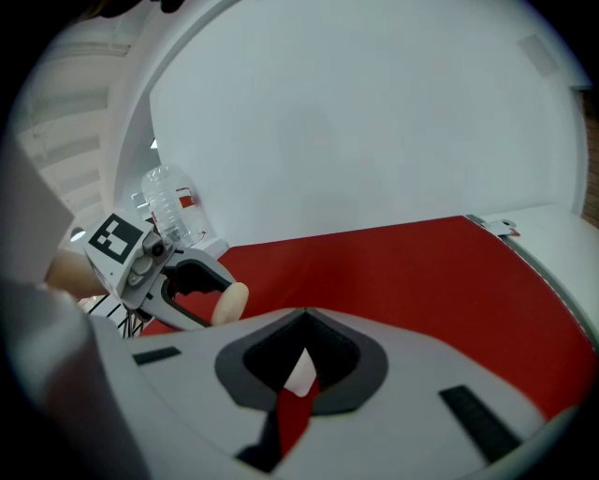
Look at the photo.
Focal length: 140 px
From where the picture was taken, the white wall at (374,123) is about 35.8 centimeters away.
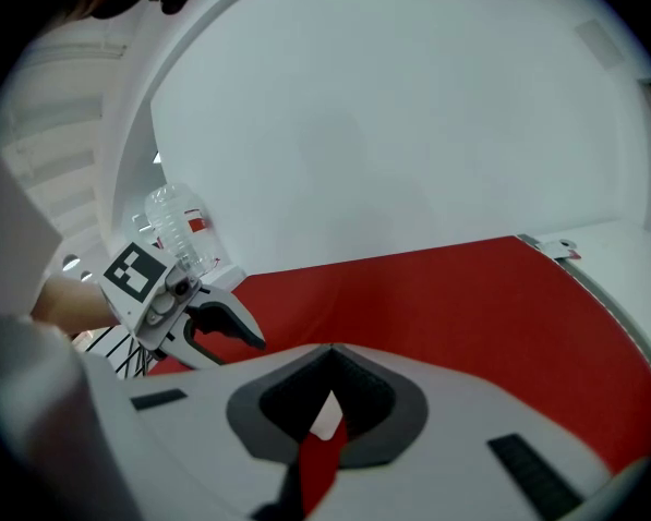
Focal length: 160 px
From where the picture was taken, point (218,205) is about 66.6 centimeters away.
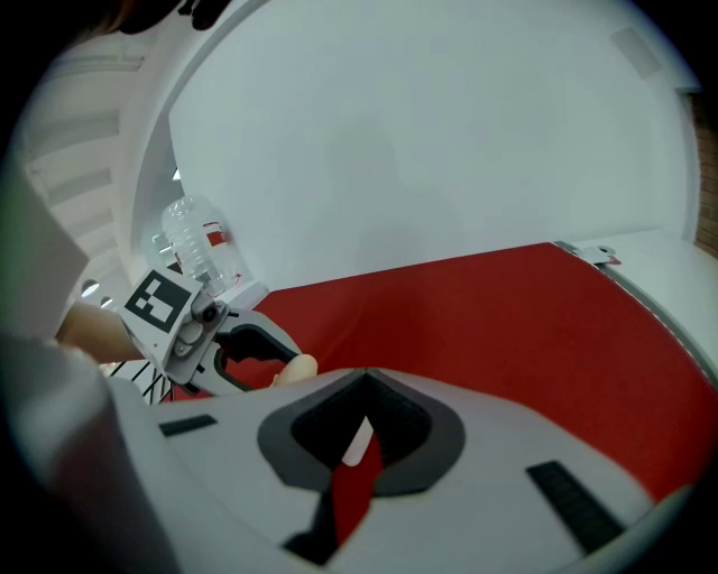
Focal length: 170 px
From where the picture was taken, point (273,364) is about 32.7 centimeters away.
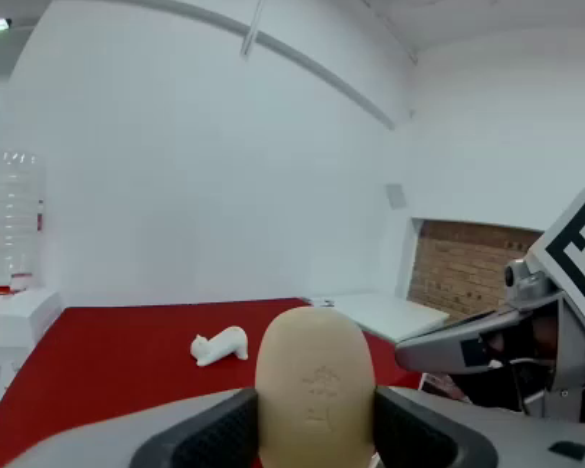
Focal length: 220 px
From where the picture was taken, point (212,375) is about 45.4 centimeters away.
